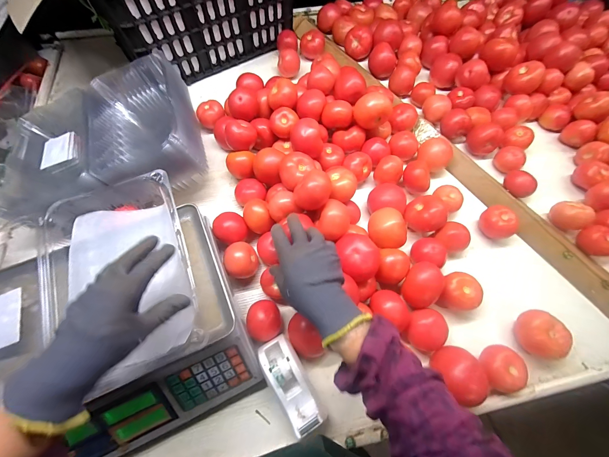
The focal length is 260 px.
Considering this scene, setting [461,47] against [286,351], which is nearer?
[286,351]

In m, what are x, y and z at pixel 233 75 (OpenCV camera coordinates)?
(-0.213, -0.461, 0.780)

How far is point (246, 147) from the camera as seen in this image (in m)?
0.588

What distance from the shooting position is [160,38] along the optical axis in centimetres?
64.1

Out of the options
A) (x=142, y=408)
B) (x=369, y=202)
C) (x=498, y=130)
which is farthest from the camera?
(x=498, y=130)

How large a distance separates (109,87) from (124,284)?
56.9cm

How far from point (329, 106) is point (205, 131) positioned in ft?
1.112

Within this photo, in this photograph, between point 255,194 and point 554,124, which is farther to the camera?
point 554,124

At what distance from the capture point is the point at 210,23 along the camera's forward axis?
2.237ft

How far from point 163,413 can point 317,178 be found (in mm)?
439

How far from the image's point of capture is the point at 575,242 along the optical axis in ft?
1.866

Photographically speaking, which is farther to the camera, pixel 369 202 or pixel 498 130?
pixel 498 130

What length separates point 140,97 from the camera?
602 millimetres

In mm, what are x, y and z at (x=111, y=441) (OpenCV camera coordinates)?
(-284, 312, 381)

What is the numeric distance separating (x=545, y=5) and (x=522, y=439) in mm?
1570

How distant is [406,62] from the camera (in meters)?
0.745

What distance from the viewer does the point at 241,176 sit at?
1.932ft

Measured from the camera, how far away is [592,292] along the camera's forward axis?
523 millimetres

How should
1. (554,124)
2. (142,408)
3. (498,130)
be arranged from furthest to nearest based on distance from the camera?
(554,124)
(498,130)
(142,408)

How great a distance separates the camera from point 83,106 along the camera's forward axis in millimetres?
556

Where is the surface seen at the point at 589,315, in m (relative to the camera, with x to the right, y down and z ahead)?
(0.552, 0.169, 0.501)

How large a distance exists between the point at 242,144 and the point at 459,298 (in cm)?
53.3

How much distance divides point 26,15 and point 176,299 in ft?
2.095
